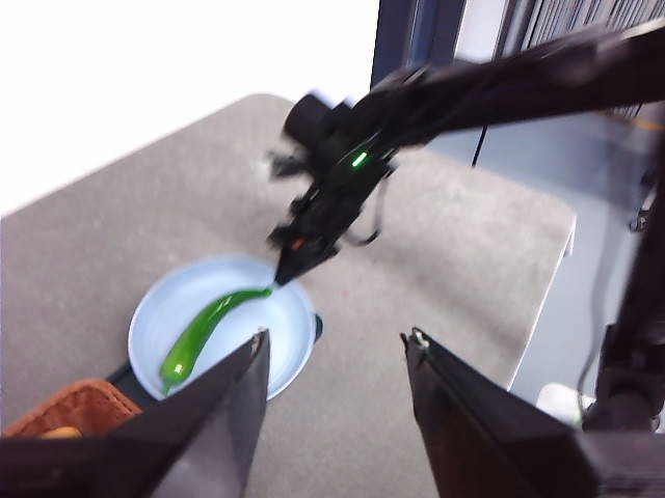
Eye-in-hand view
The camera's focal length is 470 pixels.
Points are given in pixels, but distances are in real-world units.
* **point-to-point distance the spot at pixel (276, 437)–the spot at pixel (20, 322):** 14.5 inches
* **the spot at pixel (541, 226) observed depth:** 33.6 inches
* **z offset the spot at pixel (20, 205) from the spot at pixel (100, 377):** 8.4 inches
* **depth of the spot at pixel (230, 457):** 3.8 inches
* **deeper object, the spot at pixel (296, 458) vs the spot at pixel (20, 322):** the spot at pixel (20, 322)
* **point-to-point distance the spot at pixel (230, 457)–the spot at pixel (541, 226):** 33.6 inches
* **distance from camera to the spot at pixel (276, 437):** 20.6 inches
